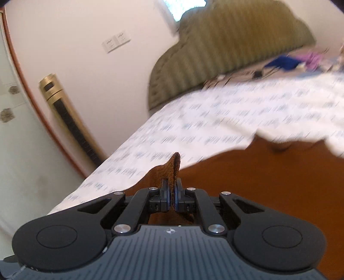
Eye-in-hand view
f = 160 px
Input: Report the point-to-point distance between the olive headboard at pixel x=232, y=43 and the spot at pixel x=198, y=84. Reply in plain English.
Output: Roughly 0.447 m in a straight line.
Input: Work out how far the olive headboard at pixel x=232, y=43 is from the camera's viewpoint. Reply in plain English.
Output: The depth is 0.964 m.
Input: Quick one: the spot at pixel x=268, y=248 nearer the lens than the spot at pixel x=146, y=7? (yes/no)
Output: Yes.
